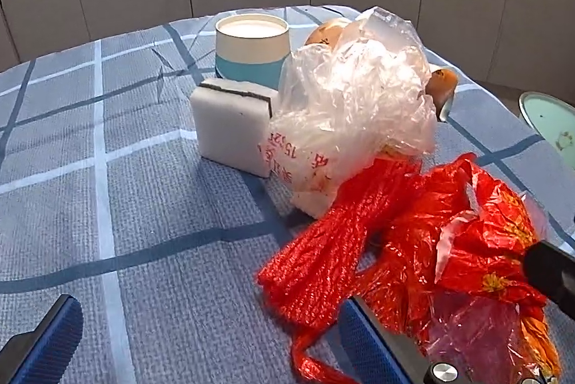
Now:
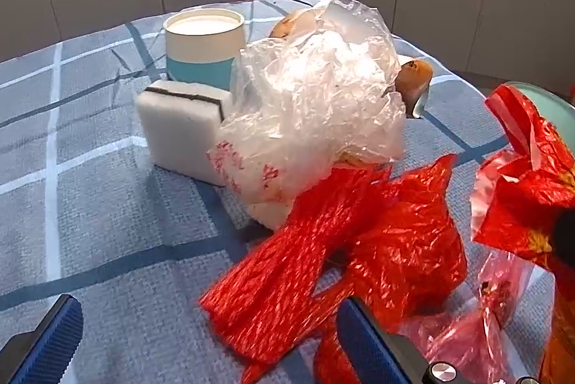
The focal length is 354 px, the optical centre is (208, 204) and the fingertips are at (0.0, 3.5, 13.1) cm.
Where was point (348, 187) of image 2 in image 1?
[387, 176]
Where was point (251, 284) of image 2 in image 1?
[306, 258]
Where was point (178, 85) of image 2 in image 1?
[229, 83]
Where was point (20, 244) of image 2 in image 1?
[71, 225]
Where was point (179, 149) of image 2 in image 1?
[230, 141]
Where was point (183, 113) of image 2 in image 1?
[236, 108]
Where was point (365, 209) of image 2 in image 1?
[400, 196]
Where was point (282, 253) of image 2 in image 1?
[331, 232]
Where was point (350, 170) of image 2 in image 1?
[389, 161]
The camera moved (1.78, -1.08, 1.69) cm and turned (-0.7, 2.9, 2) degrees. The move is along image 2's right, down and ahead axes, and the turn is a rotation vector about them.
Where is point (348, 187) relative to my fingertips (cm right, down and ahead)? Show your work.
In image 1: (387, 176)
Lens distortion: too large to triangulate
Depth by eye ≈ 14.0 cm
Right of the camera ≈ 5.9 cm
Down from the camera ≈ -0.7 cm
From the fingertips = (right, down, depth) - fingertips = (5.9, -0.7, 14.0) - (0.0, 3.5, 13.1) = (5.9, -4.2, 0.9) cm
Between the fingers? no
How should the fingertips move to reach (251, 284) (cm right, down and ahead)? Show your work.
In image 1: (306, 258)
Lens distortion: small
With the camera's turn undone = (306, 258) rotated by (0.7, -2.9, -2) degrees = (289, 250)
Shift in x = 289 - 251 = 38 px
Pixels from centre = 289 - 208 = 81 px
Depth = (focal length × move right - pixels from centre × move ahead) / shift = (354 × 1.78 - 81 × 1.69) / 38 = (630.12 - 136.89) / 38 = 493.23 / 38 = 13.0 cm
Right of the camera = (x - centre x) × depth / focal length = (251 - 208) × 13.0 / 354 = 1.6 cm
Down from the camera = (y - centre y) × depth / focal length = (284 - 204) × 13.0 / 354 = 2.9 cm
From the fingertips = (right, down, depth) - fingertips = (1.6, 2.9, 13.0) - (0.0, 3.5, 13.1) = (1.6, -0.6, -0.1) cm
Between the fingers? yes
